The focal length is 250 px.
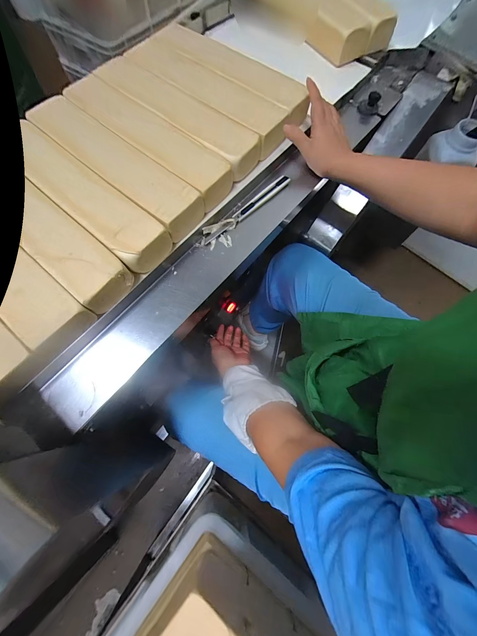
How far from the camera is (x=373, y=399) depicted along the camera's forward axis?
347 millimetres

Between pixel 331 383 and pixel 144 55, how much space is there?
2.351 feet

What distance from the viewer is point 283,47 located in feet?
1.99

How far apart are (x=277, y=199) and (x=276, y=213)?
0.091 ft

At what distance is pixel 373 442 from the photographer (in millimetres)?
332

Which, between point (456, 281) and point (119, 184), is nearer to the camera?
point (119, 184)

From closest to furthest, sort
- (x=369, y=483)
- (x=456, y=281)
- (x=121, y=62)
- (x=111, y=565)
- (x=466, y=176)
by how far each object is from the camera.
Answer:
(x=369, y=483)
(x=466, y=176)
(x=121, y=62)
(x=111, y=565)
(x=456, y=281)

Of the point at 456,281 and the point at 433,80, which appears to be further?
the point at 456,281

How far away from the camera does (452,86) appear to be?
542 millimetres

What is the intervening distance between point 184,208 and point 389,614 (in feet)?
1.44

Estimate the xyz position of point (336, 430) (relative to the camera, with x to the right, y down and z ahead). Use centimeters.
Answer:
(14.6, 16.7, 37.5)

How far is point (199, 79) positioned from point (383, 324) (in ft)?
1.87

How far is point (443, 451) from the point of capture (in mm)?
175

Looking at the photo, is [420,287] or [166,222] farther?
[420,287]

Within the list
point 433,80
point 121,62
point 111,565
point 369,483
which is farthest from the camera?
point 111,565

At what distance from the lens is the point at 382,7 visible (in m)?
0.57

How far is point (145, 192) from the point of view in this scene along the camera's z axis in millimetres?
386

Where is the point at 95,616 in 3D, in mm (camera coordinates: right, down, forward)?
(-525, 1100, 930)

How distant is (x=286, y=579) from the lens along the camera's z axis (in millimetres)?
380

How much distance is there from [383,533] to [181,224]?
1.355ft

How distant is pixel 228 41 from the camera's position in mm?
640

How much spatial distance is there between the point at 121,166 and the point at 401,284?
147.3 centimetres

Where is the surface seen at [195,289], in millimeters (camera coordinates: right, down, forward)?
(-65, -43, 385)
